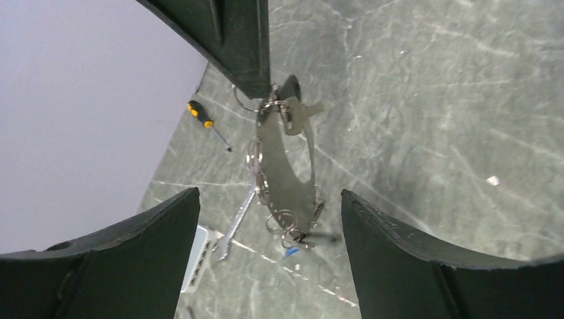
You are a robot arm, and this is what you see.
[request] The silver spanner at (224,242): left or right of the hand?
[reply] left
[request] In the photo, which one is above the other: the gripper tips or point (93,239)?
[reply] the gripper tips
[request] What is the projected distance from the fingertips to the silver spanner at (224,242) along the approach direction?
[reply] about 11.0 cm
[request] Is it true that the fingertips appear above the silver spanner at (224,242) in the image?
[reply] yes
